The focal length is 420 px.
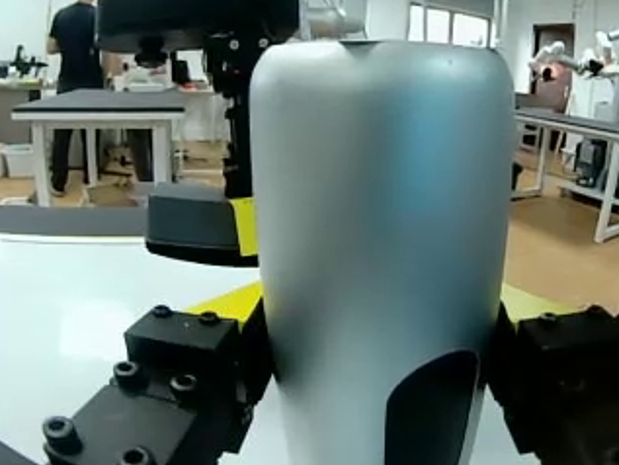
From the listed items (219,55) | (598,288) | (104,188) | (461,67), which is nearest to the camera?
(461,67)

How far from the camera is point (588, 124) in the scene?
7.711ft

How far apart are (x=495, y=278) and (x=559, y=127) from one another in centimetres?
285.9

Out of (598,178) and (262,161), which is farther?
(598,178)

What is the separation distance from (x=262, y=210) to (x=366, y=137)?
0.097 feet

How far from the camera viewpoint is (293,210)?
7.7cm

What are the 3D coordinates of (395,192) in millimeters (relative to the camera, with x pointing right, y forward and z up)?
(14, 68, 7)

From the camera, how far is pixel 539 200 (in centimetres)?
316.1

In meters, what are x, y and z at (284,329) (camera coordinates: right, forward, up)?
(-0.006, 0.090, -0.022)

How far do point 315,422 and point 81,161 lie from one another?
3764 mm

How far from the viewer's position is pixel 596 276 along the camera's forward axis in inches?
72.23

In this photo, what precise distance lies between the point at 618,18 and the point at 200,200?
594.6cm

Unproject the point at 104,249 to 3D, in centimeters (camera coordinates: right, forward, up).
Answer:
(-21.2, 39.1, -2.7)

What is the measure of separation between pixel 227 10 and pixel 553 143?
5903 millimetres

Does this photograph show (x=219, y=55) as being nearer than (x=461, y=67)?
No

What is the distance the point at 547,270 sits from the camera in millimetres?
1955

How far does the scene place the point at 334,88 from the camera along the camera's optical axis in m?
0.065

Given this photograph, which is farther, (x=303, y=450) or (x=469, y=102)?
(x=303, y=450)

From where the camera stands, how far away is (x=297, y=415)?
9.8 cm

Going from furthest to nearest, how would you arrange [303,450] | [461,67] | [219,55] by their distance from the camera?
[219,55] → [303,450] → [461,67]

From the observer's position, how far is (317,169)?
0.234 ft

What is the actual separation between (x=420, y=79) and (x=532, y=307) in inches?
2.57

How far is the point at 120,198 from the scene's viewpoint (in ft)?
6.780
